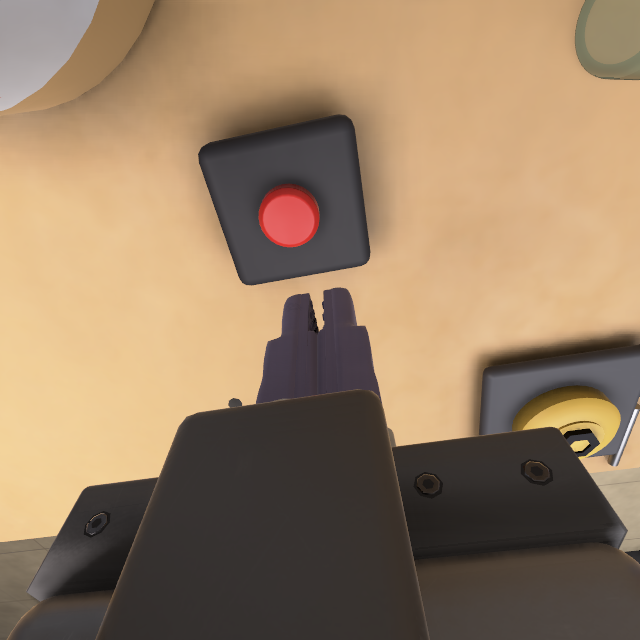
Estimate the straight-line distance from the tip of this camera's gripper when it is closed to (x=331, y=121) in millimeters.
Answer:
117

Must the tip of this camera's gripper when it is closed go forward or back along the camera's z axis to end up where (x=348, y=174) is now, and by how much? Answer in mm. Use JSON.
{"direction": "forward", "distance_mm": 59}

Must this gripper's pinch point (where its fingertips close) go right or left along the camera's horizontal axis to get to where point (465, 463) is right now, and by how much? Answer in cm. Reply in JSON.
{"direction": "right", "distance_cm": 2.4}

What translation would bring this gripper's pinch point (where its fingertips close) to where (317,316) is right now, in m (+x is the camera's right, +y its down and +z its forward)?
(-0.003, -0.003, 0.152)

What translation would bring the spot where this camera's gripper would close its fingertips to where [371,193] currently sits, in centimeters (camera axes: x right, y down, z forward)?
(3.4, -8.6, 9.7)

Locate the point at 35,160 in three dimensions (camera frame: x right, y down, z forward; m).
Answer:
(-0.183, -0.103, 0.242)

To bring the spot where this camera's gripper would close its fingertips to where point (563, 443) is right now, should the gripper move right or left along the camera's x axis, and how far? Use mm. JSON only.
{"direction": "right", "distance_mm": 41}

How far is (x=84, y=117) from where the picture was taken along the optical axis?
22.9 cm

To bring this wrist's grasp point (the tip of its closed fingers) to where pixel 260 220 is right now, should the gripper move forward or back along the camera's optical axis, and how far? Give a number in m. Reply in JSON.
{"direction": "forward", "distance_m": 0.062}

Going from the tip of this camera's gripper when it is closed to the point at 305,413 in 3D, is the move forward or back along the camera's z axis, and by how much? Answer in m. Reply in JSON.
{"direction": "back", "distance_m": 0.105}

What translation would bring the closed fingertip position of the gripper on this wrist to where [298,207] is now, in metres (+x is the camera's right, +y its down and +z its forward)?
(-0.013, -0.064, 0.056)

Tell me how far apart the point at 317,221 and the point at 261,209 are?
0.033 meters

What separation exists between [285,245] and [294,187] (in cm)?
3.4

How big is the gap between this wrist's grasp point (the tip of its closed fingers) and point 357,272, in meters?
0.138

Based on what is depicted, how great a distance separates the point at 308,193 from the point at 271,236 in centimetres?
3.3

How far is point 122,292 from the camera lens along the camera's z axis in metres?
0.296

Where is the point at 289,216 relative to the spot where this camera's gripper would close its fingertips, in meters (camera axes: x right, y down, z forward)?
(-0.019, -0.059, 0.059)

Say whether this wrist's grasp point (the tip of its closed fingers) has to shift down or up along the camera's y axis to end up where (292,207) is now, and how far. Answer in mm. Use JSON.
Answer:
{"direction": "up", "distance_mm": 64}

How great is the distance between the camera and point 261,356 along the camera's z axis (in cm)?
33.3

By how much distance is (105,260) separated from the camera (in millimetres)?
281
